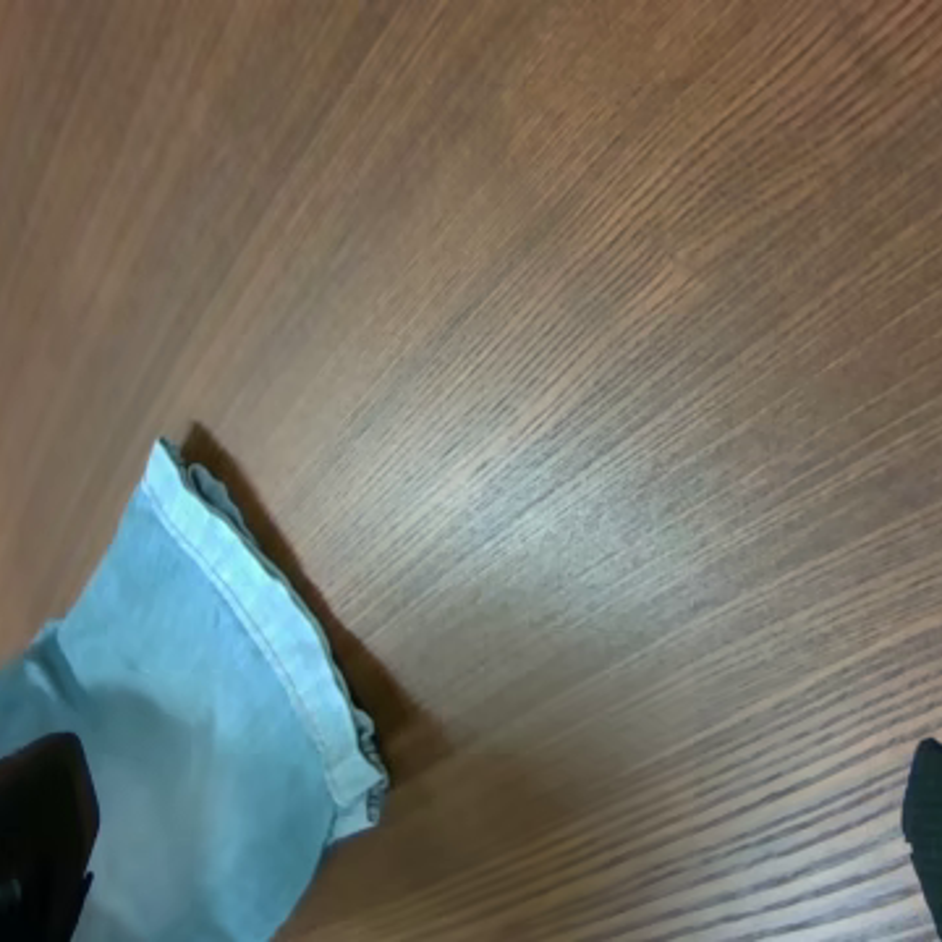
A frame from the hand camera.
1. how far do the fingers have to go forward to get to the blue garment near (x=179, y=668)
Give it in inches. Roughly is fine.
Still 12 inches.
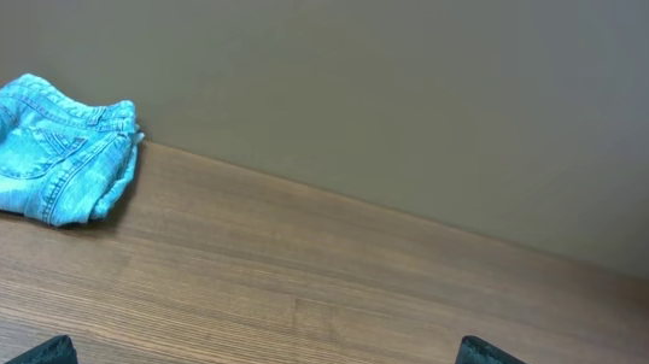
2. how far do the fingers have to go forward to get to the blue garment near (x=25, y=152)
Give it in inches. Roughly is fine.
Still 13 inches.
